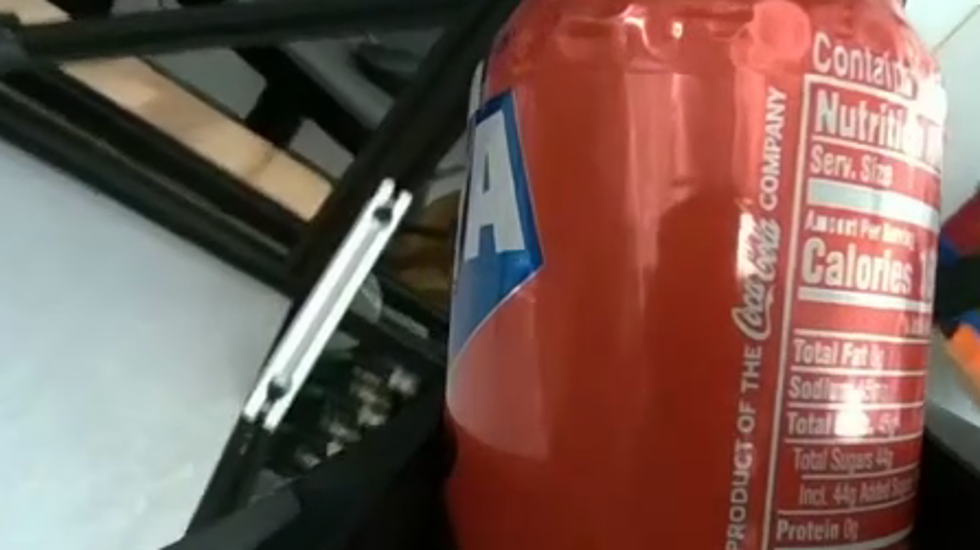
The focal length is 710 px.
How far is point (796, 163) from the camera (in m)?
0.07
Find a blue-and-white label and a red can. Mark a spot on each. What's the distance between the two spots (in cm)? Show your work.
Blue-and-white label: at (496, 237), depth ≈ 8.5 cm
Red can: at (691, 323), depth ≈ 7.4 cm
Difference across the image ≈ 2.4 cm
Depth difference = 8.5 - 7.4 = 1.1 cm
Distance = √(difference across the image² + depth difference²) = √(2.4² + 1.1²) = 2.6 cm
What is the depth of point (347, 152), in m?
0.63
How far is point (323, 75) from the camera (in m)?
0.60
